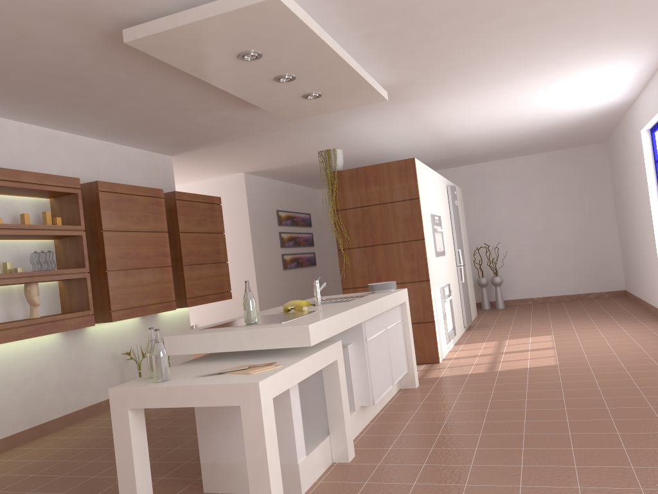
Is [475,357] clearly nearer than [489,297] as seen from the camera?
Yes

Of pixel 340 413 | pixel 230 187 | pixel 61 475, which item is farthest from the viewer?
pixel 230 187

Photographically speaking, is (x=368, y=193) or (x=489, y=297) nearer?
(x=368, y=193)

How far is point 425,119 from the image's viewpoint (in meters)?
6.15

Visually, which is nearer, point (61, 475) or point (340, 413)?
point (340, 413)

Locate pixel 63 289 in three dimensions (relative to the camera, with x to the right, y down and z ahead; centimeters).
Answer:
(-216, 35, 465)

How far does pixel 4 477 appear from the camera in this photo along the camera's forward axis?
351 centimetres

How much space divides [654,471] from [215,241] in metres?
4.92

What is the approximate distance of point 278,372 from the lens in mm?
2401

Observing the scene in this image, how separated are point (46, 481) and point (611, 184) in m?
8.86

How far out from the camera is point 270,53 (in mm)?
3404

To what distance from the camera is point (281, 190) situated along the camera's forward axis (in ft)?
30.3

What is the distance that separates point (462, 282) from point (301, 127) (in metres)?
3.08

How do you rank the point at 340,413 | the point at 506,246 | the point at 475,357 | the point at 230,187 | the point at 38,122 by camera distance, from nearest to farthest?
the point at 340,413, the point at 38,122, the point at 475,357, the point at 230,187, the point at 506,246

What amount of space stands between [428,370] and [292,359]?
9.18 feet

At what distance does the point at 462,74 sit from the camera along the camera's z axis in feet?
15.5

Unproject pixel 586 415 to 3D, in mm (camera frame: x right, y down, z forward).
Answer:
(1528, 999, 3376)

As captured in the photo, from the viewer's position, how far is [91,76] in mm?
3806

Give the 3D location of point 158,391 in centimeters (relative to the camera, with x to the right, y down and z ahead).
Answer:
(-72, 61, 239)

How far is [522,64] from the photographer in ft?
15.2

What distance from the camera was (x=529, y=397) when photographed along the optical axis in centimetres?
391

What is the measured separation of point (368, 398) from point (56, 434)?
2.57m

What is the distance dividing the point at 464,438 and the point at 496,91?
11.2ft
